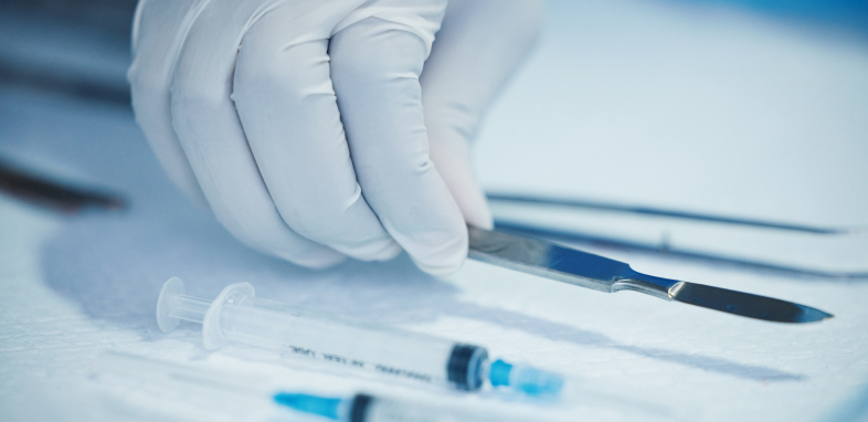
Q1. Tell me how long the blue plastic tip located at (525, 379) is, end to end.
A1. Approximately 1.5 cm

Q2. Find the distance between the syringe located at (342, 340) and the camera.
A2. Approximately 14.5 cm

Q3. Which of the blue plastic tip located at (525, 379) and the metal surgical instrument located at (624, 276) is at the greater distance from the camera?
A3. The metal surgical instrument

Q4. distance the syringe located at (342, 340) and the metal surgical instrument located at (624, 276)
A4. Approximately 6.4 cm

